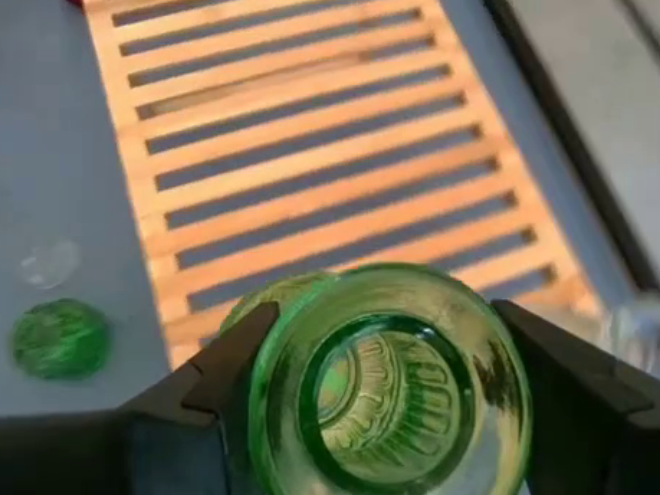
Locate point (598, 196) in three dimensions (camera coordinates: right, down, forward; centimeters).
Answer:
(28.2, -5.4, 48.7)

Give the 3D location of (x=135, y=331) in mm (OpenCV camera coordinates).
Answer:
(-177, 77, 428)

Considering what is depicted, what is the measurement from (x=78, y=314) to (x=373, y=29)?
320mm

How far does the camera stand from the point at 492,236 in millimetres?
299

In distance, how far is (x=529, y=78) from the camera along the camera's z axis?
0.531m

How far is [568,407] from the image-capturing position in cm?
7.3

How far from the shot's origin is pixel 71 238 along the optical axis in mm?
450

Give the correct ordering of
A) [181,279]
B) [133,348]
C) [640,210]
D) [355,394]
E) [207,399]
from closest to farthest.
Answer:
1. [207,399]
2. [355,394]
3. [181,279]
4. [133,348]
5. [640,210]

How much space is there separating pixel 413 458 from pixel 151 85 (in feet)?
1.000

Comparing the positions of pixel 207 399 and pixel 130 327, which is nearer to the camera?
pixel 207 399

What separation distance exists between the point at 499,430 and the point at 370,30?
32.6 cm

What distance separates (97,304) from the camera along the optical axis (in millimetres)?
433

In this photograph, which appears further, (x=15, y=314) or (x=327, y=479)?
(x=15, y=314)

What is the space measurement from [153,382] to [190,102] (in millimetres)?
246

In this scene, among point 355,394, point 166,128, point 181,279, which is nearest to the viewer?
point 355,394

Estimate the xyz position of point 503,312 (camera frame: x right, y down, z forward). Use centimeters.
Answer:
(3.6, 1.4, 9.8)

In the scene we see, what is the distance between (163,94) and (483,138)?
8.65 inches

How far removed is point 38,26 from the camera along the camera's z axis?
52.2 centimetres

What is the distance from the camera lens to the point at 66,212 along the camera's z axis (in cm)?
45.8

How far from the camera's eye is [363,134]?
0.319 m

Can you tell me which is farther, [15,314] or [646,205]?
[646,205]

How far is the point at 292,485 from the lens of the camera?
75 millimetres
